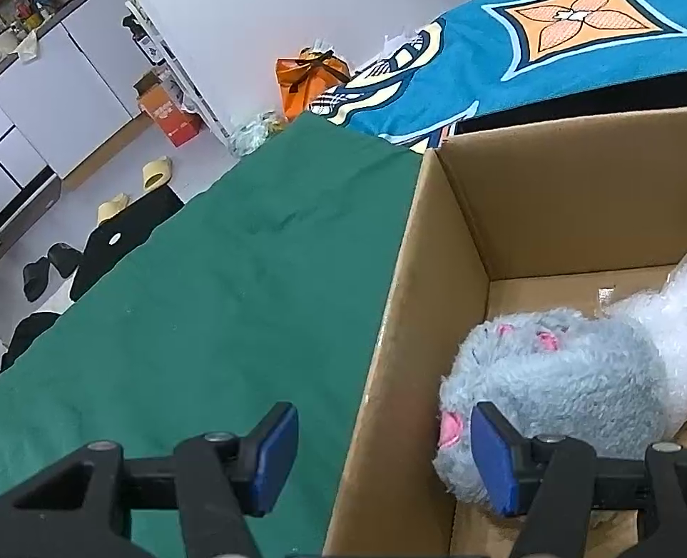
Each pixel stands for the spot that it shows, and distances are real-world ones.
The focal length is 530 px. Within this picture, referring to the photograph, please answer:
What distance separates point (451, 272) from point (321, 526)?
14.8 cm

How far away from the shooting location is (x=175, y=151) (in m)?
2.03

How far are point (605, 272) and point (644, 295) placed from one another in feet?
0.18

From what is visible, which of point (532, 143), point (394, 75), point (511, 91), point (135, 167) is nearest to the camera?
point (532, 143)

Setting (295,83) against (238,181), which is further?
(295,83)

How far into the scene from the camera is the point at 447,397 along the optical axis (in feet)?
0.58

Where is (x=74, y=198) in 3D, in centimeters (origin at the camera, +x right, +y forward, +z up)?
(-136.5, 241.8, 40.8)

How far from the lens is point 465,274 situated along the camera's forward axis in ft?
0.83

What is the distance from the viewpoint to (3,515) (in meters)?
0.06

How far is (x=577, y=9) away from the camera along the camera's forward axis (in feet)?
1.54

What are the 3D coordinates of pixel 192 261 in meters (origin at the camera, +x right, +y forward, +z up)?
(-0.145, 0.493, 0.017)

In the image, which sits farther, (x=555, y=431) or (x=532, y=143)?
(x=532, y=143)

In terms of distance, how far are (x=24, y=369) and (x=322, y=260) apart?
0.40m

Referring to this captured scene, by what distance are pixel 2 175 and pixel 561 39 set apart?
3.22m

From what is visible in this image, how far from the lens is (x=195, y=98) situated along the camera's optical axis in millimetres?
1648

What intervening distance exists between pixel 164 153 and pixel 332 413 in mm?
2028

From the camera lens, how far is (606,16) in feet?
1.43

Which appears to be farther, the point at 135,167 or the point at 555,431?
the point at 135,167

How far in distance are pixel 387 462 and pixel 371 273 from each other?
0.694ft

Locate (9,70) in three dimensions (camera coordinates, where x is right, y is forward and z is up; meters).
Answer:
(-1.624, 2.038, 0.995)

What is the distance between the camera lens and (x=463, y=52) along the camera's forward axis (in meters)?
0.50

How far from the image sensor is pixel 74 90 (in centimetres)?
225.2

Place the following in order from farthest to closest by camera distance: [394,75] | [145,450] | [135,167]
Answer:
[135,167], [394,75], [145,450]
